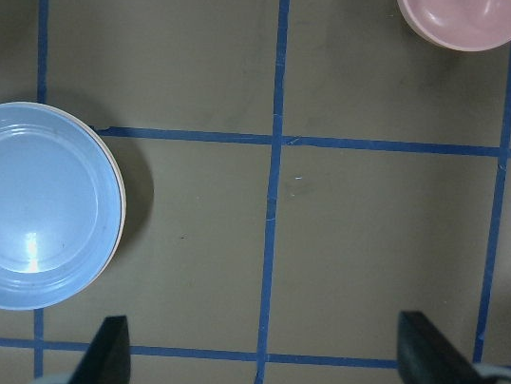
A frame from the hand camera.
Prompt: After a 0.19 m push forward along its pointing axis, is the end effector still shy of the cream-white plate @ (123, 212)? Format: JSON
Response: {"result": true}

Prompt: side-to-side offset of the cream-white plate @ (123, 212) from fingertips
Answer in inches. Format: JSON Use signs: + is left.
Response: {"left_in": 4.7}

